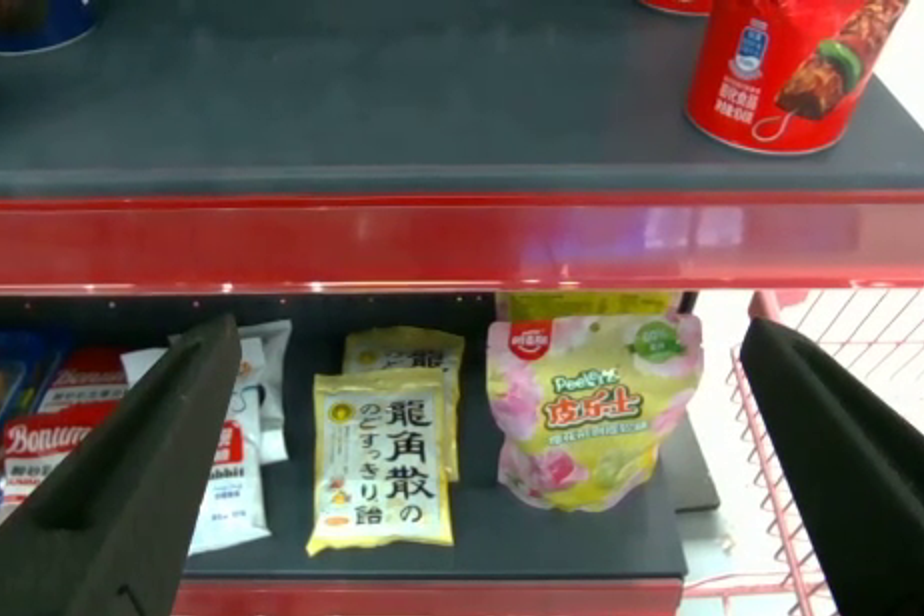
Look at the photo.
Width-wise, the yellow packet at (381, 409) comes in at 127 mm.
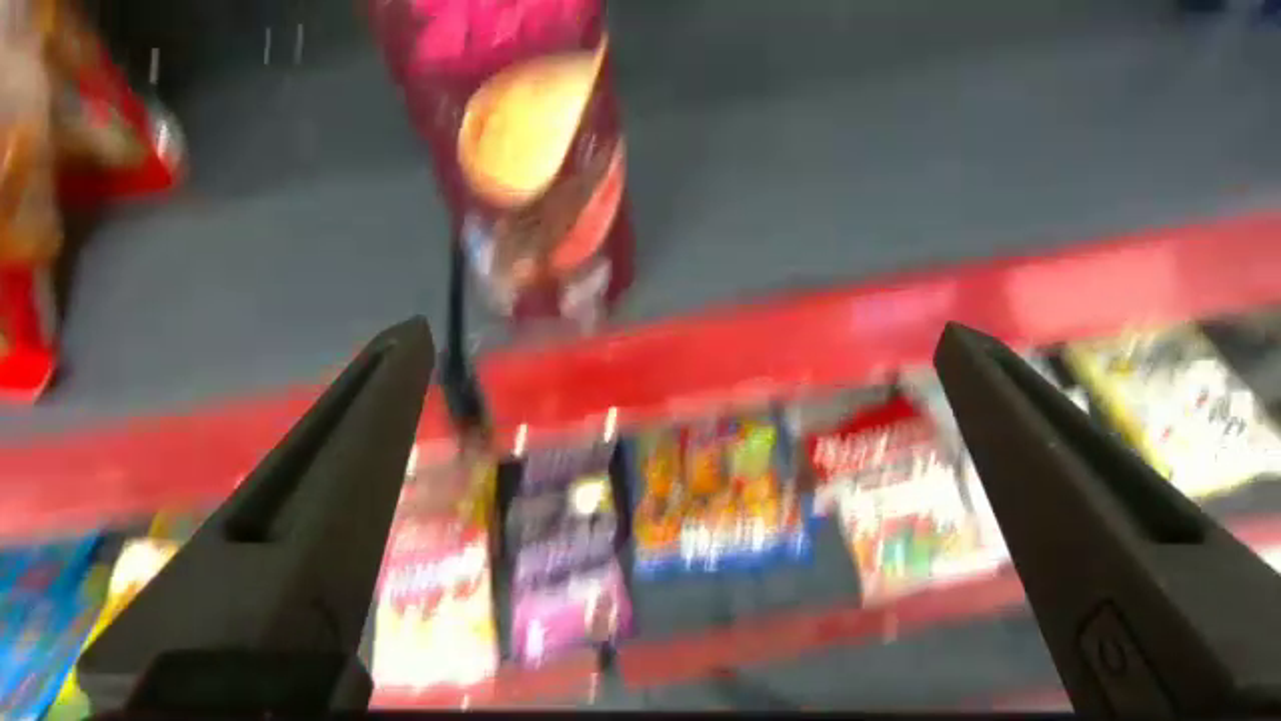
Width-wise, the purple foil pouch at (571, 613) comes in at 55 mm.
